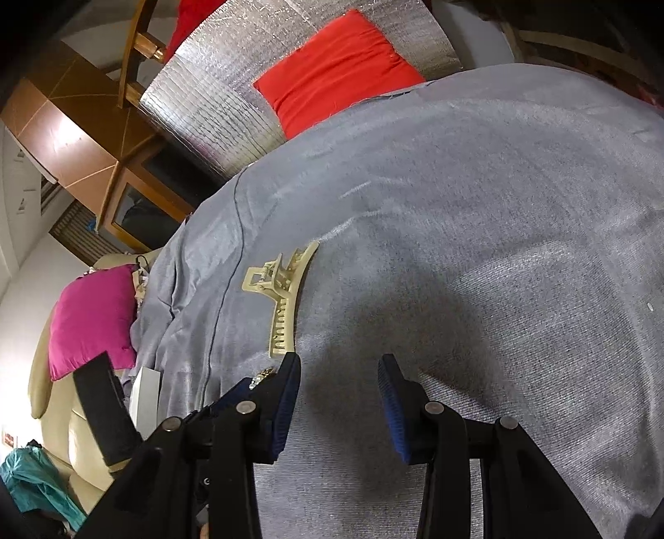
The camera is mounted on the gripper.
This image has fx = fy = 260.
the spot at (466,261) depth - 14.9cm
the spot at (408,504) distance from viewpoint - 9.6cm
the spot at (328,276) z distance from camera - 23.3cm
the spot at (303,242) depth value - 30.1cm
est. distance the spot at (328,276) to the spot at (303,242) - 8.7cm
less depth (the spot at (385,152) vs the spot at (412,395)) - the spot at (412,395)
